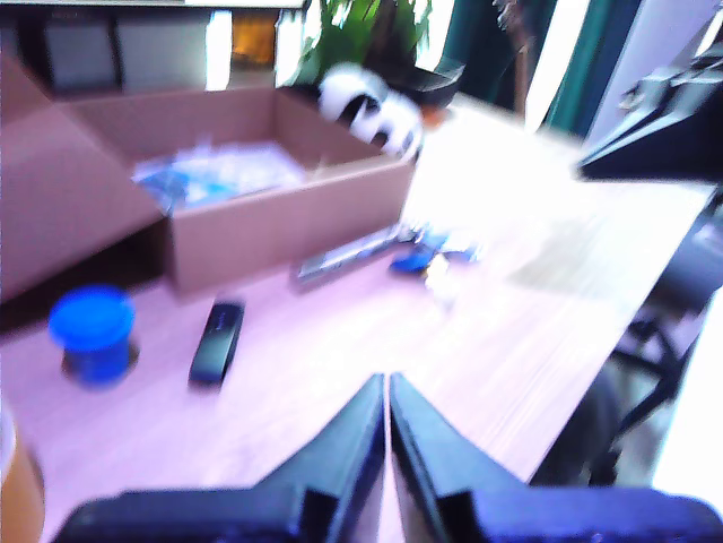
Prompt: From where this photo was taken, how far away is the longer silver pen-like tube?
[A] 177.1 cm [B] 17.2 cm [C] 37.5 cm [D] 81.5 cm
Response: C

Prompt: What gripper opening do I need for the slim glossy black USB drive?
[A] 2.0 cm [B] 3.1 cm [C] 5.0 cm [D] 7.9 cm
Response: A

Prompt: Depth reading at the slim glossy black USB drive?
[A] 28.3 cm [B] 41.6 cm
Response: A

